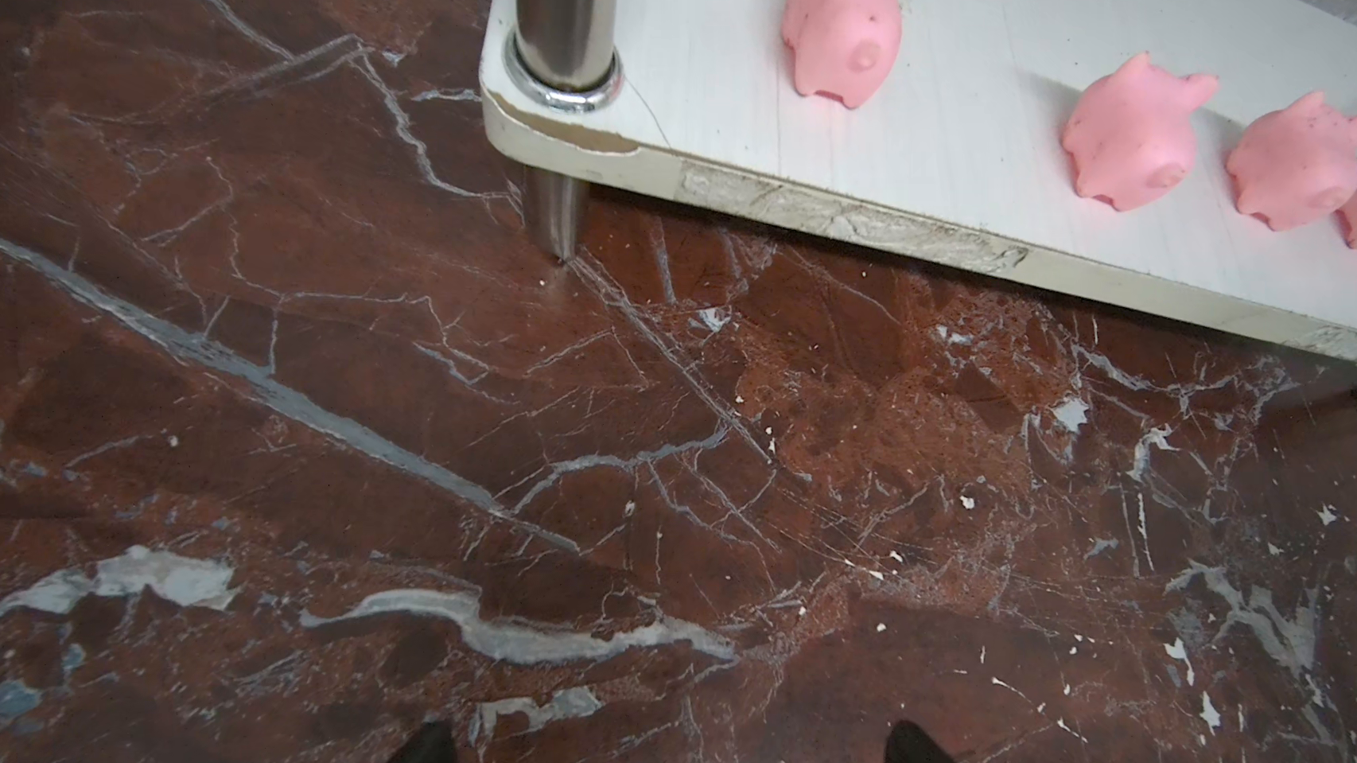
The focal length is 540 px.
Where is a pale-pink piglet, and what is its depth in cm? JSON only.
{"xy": [841, 26], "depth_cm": 14.4}
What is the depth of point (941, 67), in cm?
18.7
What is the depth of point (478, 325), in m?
0.186
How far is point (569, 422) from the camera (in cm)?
18.4
